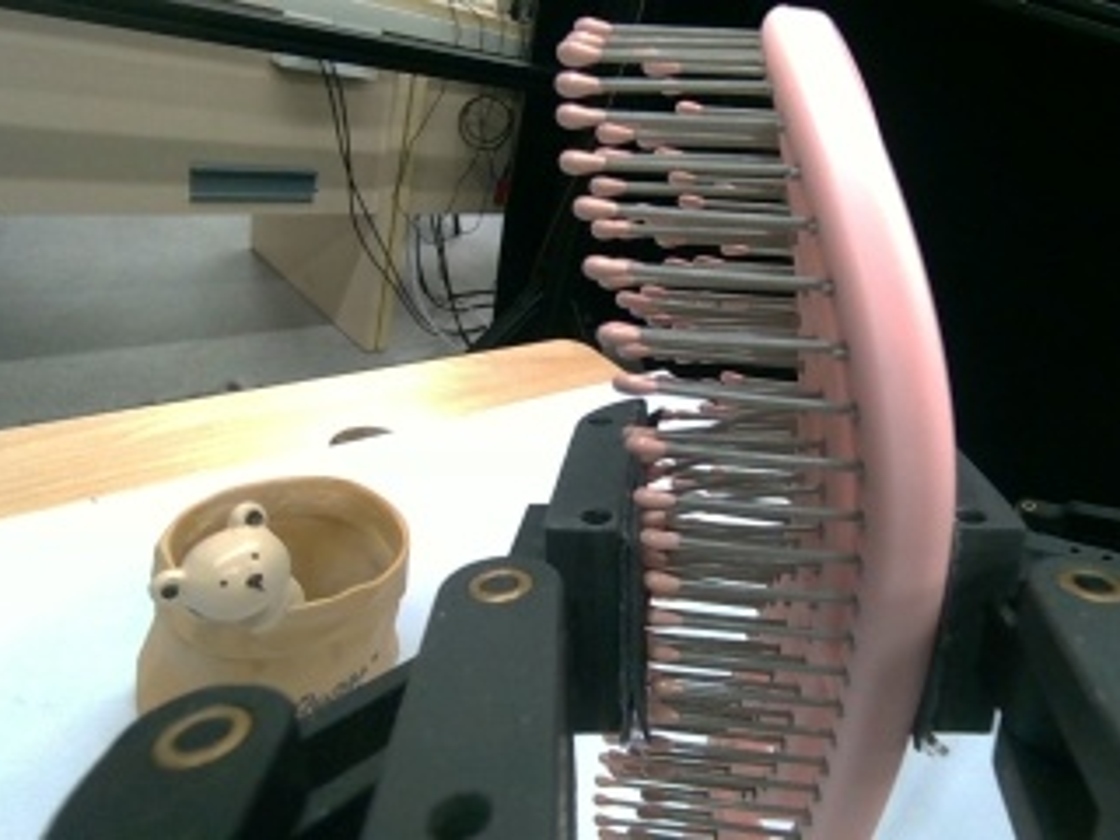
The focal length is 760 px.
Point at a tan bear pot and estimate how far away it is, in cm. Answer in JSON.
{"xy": [299, 638], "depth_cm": 23.8}
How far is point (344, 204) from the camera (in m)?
1.487
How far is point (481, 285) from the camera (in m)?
1.976
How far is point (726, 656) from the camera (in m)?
0.089
